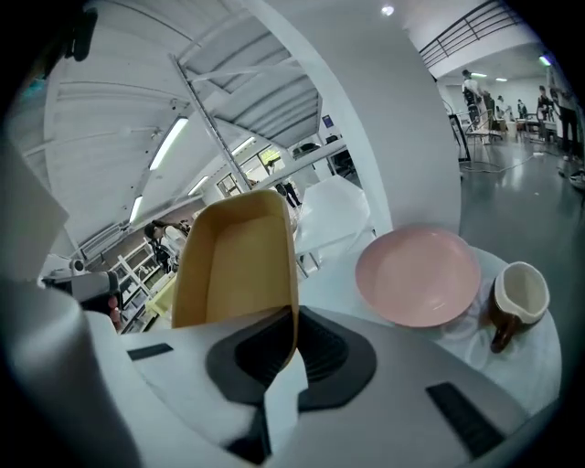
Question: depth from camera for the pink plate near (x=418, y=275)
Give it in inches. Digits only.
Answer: 8.4

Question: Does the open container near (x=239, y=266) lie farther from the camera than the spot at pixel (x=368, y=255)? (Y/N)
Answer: N

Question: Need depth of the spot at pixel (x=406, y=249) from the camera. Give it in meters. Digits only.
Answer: 0.278

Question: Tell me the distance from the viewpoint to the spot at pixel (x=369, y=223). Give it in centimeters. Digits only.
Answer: 61.0

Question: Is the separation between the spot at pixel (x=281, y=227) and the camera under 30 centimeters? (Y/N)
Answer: Y

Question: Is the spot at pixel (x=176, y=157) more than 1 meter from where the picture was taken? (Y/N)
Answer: Y

